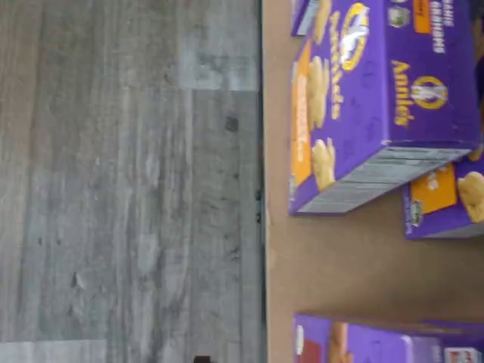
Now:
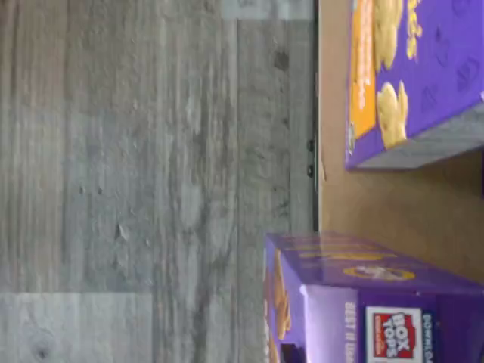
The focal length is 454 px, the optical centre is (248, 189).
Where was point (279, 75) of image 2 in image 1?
[230, 136]
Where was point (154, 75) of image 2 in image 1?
[116, 134]
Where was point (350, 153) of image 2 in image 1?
[292, 199]
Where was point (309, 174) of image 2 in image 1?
[257, 220]
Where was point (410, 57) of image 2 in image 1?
[335, 119]
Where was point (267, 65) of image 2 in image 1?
[219, 128]
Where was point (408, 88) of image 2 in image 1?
[335, 142]
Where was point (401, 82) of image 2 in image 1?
[328, 138]
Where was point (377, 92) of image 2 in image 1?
[312, 147]
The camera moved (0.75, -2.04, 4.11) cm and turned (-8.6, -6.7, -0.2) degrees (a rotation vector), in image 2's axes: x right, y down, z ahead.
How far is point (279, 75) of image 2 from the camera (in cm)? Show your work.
Match in image 1: (230, 136)
Lens distortion: small
Without the rotation = (230, 136) rotated by (8.6, 6.7, 0.2) degrees = (284, 65)
Disparity in y = 65 - 75 = -10 px
Pixels from centre = 65 - 189 = -124 px
Depth = (focal length * move down - pixels from centre * move ahead) / disparity = (454 * (-2.04) - (-124) * 4.11) / (-10) = (-926.16 - (-509.64)) / (-10) = -416.52 / (-10) = 41.7 cm
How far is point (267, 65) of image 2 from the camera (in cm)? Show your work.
Match in image 1: (219, 128)
Lens distortion: small
Without the rotation = (219, 128) rotated by (8.6, 6.7, 0.2) degrees = (273, 57)
Disparity in y = 57 - 65 = -8 px, too small to triangulate
Estimated depth ~ 42.1 cm
